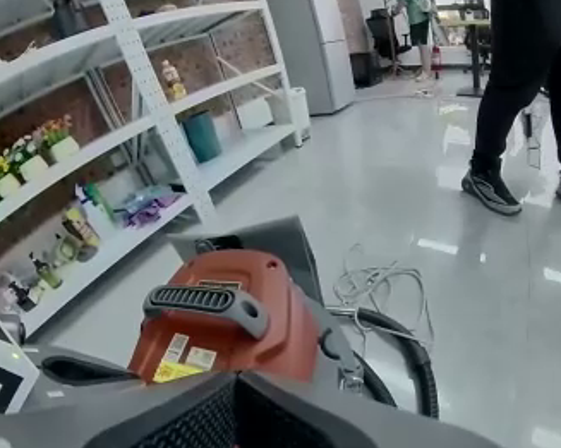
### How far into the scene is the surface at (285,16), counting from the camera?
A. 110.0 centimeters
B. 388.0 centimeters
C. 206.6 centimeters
C.

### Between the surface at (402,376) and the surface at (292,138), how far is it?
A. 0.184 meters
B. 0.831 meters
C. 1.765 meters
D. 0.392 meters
C.

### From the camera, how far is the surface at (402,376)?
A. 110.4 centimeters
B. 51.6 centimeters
B.

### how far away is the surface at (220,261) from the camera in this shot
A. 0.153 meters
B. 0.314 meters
B.

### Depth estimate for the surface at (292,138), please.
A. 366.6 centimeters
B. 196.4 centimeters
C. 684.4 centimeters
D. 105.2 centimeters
B.

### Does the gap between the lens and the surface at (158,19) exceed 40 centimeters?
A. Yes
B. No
A.

